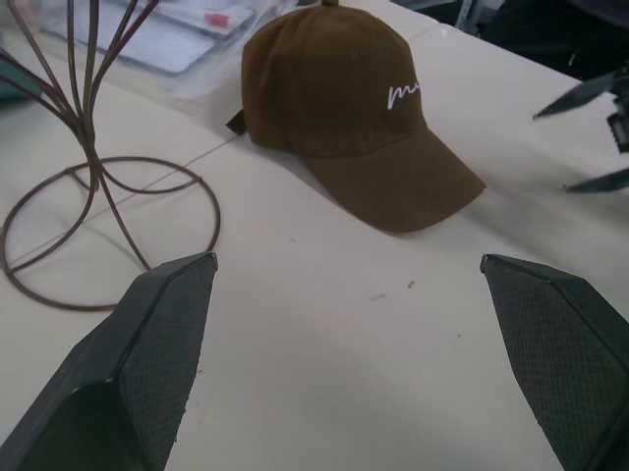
Operator: Looking at this photo, would you say the spot at (x=537, y=221) is nearer to the camera than the spot at (x=221, y=228)? Yes or no?
Robot: No
Operator: Looking at this photo, would you say the spot at (x=358, y=168) is nearer to the camera than the spot at (x=398, y=289)? Yes or no?
Robot: No
Operator: Depth reading at the spot at (x=126, y=207)? I need it in centimetres. Roughly is fine. Don't use digits.
Robot: Thirty-one centimetres
Operator: If I drew a straight line from the spot at (x=221, y=228) to the spot at (x=398, y=289), how long would it be? I need it in centimetres. Roughly is fine. Don't use digits.
Robot: Fifteen centimetres
Operator: What depth does the camera see the spot at (x=285, y=42) at? I need it in centimetres. Roughly is fine. Don't use digits.
Robot: Thirty-three centimetres
Operator: The spot at (x=285, y=42) to the spot at (x=537, y=221), how far? I need it in centimetres. Roughly is fine. Don't use digits.
Robot: Twenty-eight centimetres
